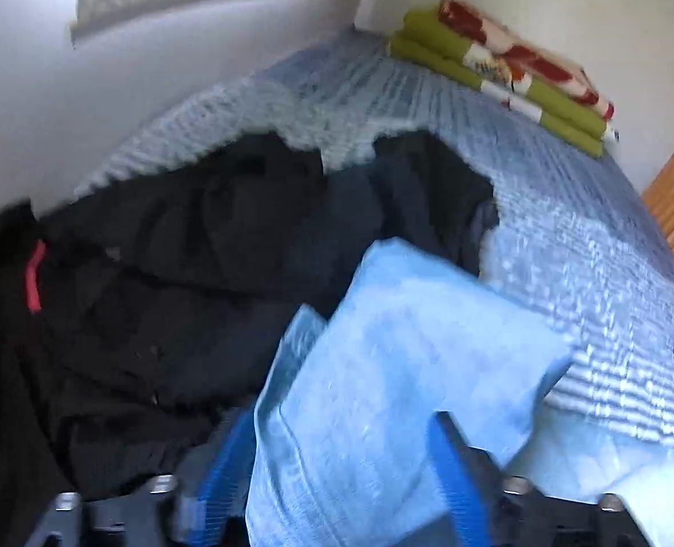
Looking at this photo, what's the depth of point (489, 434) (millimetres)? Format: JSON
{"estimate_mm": 166}

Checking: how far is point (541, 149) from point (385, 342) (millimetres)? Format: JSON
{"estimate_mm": 970}

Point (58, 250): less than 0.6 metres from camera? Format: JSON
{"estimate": true}

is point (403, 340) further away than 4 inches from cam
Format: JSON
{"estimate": true}

